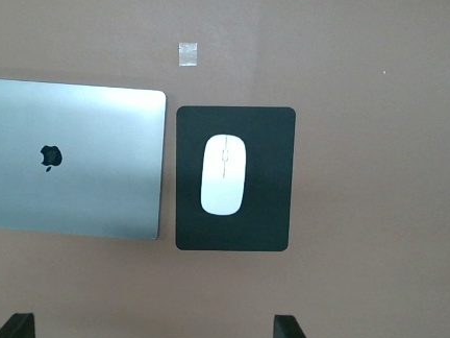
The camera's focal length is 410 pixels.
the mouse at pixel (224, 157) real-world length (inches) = 4.5
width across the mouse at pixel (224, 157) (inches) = 2.3
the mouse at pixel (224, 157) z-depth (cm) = 56.6
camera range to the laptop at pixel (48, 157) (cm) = 56.4
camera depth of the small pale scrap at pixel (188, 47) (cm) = 54.2
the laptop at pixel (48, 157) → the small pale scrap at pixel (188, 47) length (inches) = 9.6
